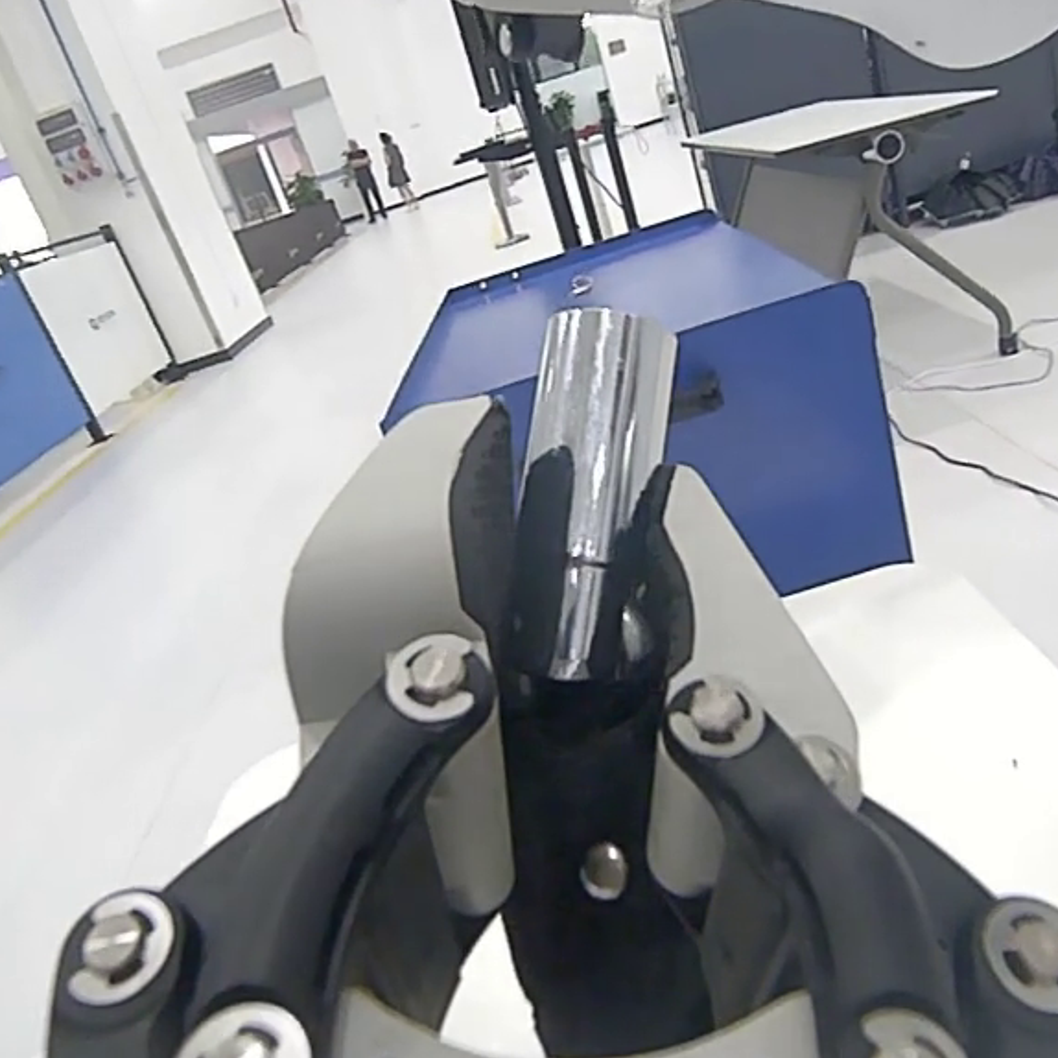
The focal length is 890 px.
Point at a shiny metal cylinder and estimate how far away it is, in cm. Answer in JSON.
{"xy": [607, 371], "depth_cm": 11.9}
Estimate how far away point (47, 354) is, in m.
4.862
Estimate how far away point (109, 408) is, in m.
5.400
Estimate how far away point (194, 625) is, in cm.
251.3
